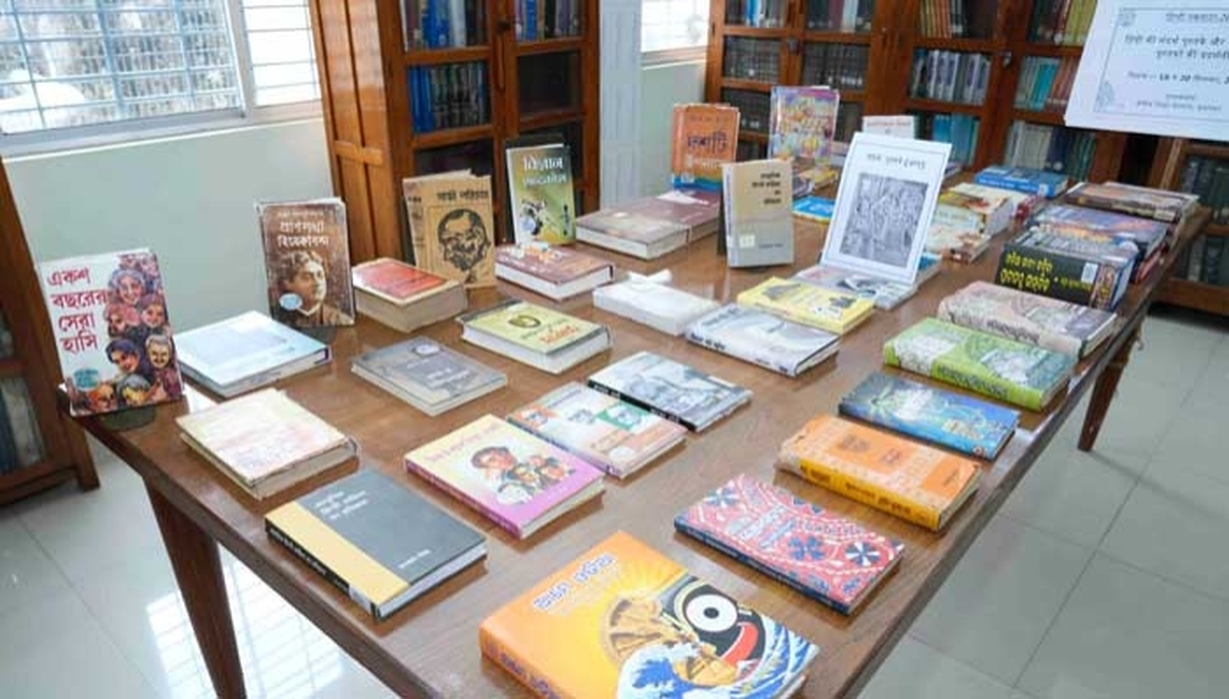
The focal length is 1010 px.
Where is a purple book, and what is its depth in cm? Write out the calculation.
Location: (506, 475)
Edges: (408, 453), (597, 494)
Apparent span = √((597 − 408)² + (494 − 453)²) = 193 px
Actual span ≈ 19.8 cm
Distance from the camera = focal length × actual span ÷ apparent span = 1010 × 19.8 ÷ 193 = 103.6 cm
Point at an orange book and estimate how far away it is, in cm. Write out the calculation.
Location: (882, 469)
Edges: (785, 441), (971, 494)
Apparent span = √((971 − 785)² + (494 − 441)²) = 193 px
Actual span ≈ 19.9 cm
Distance from the camera = focal length × actual span ÷ apparent span = 1010 × 19.9 ÷ 193 = 104.1 cm
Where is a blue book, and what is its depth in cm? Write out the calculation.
Location: (931, 415)
Edges: (848, 394), (1010, 434)
Apparent span = √((1010 − 848)² + (434 − 394)²) = 167 px
Actual span ≈ 19.0 cm
Distance from the camera = focal length × actual span ÷ apparent span = 1010 × 19.0 ÷ 167 = 114.9 cm
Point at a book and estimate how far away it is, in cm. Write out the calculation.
Location: (792, 541)
Edges: (692, 504), (887, 576)
Apparent span = √((887 − 692)² + (576 − 504)²) = 208 px
Actual span ≈ 19.6 cm
Distance from the camera = focal length × actual span ÷ apparent span = 1010 × 19.6 ÷ 208 = 95.2 cm
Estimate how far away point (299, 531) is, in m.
0.958
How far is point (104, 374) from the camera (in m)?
1.154
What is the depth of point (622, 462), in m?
1.070
